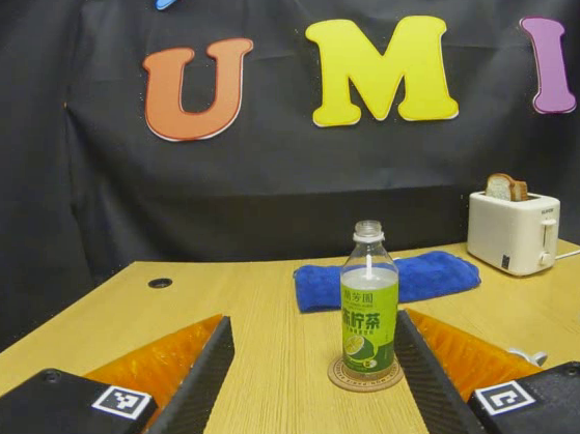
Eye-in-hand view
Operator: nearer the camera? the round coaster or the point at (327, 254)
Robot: the round coaster
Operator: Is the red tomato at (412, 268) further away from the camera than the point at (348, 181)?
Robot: The camera can't see the red tomato from here.
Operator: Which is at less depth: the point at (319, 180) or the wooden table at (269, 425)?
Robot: the wooden table at (269, 425)
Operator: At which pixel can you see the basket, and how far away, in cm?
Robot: I don't see any basket in this image.
